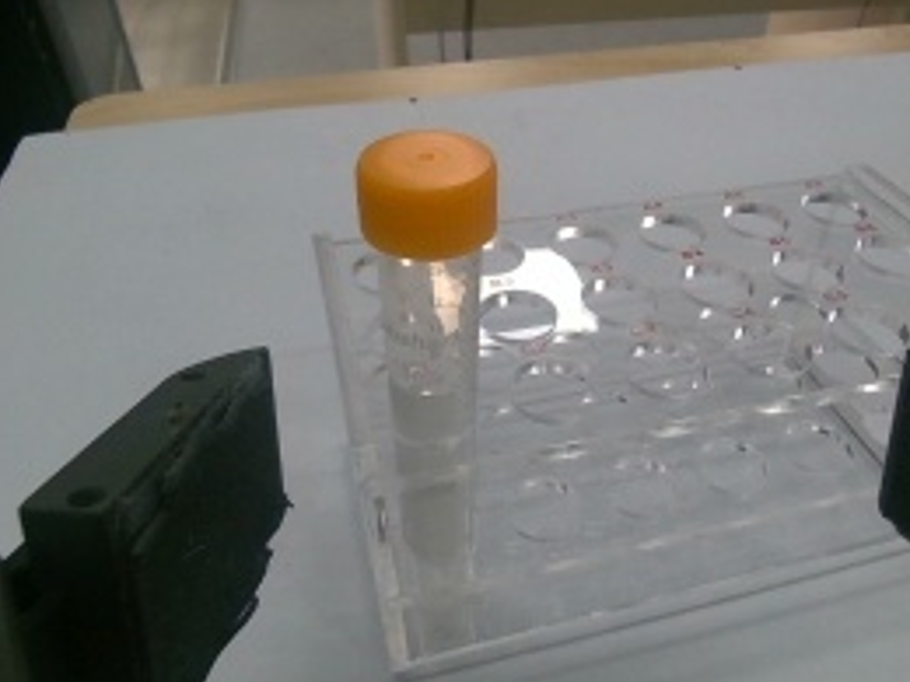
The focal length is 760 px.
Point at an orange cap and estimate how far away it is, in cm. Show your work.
Position in the image: (425, 173)
Endpoints: (358, 194), (495, 194)
Size in the image = 495 − 358 = 137 px
True size ≈ 1.9 cm
Depth = focal length × true size ÷ size in the image = 760 × 1.9 ÷ 137 = 10.5 cm
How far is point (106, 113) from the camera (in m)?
0.46
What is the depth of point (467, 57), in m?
1.54
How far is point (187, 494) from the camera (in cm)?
7.3
